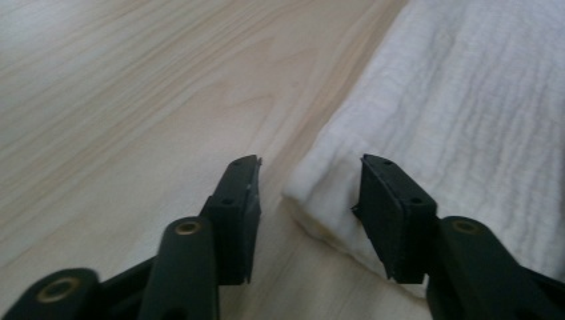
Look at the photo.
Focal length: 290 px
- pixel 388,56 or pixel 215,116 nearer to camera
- Pixel 215,116
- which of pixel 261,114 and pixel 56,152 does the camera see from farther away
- Pixel 261,114
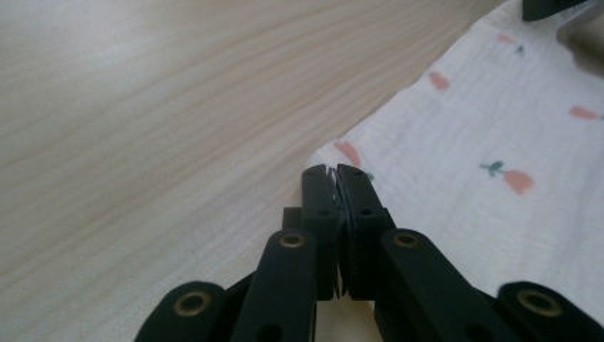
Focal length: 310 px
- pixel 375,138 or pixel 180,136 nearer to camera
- Pixel 180,136
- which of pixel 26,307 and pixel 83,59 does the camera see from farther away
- Pixel 83,59
